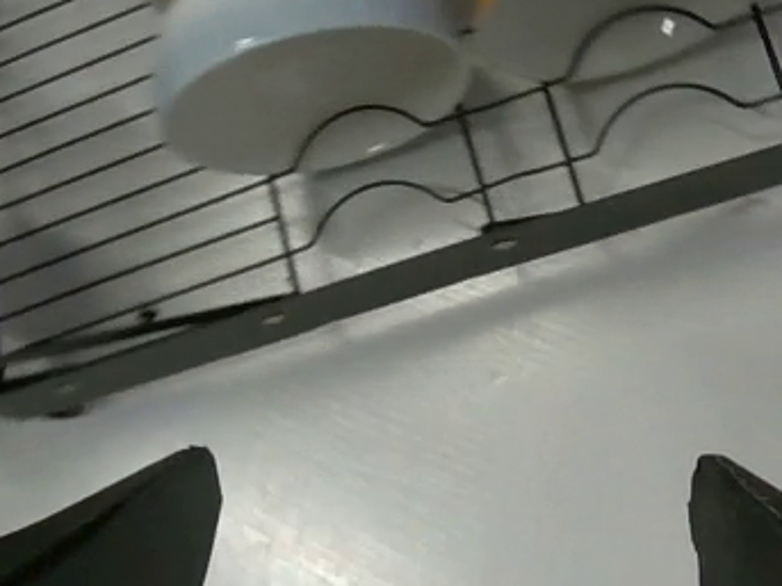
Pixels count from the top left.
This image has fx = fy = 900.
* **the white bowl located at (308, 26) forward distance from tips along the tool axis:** 0.184 m.
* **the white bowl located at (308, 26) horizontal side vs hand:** Left.
